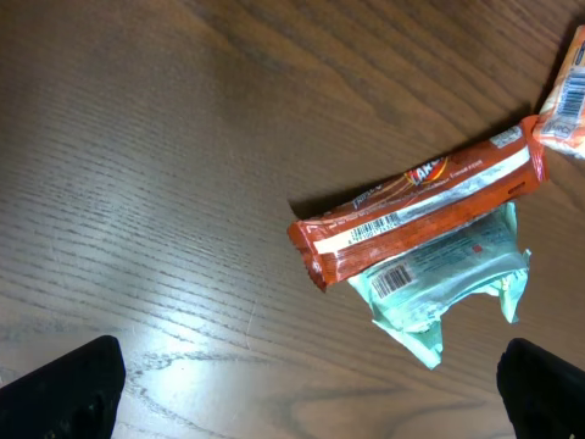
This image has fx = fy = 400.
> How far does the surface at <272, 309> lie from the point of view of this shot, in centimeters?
Approx. 27.0 cm.
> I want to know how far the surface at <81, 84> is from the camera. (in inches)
Approx. 8.2 in.
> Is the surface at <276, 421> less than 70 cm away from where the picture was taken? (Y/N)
Y.
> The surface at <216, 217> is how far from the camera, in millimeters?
Approx. 243 mm.
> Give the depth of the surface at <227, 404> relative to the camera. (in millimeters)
Approx. 288 mm.
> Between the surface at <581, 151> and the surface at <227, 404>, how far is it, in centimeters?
Approx. 29.1 cm.
